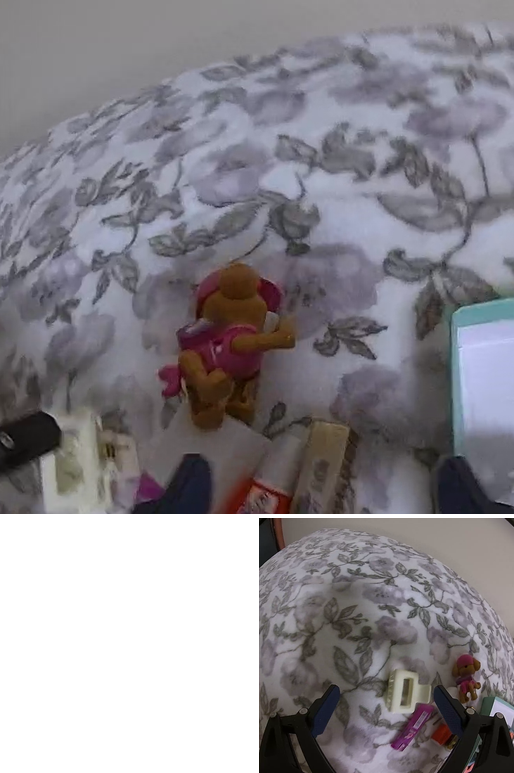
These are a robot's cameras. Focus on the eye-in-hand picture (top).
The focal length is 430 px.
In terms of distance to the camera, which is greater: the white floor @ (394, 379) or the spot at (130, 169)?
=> The spot at (130, 169) is more distant.
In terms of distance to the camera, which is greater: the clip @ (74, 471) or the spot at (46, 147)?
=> The spot at (46, 147) is more distant.
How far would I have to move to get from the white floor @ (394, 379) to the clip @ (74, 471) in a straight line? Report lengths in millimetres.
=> Close to 165 mm.
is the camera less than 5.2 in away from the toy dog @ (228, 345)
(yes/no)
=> no
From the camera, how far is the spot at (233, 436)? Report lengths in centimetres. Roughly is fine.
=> Its depth is about 16 cm.
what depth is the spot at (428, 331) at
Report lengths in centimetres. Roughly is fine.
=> The spot at (428, 331) sits about 18 cm away.
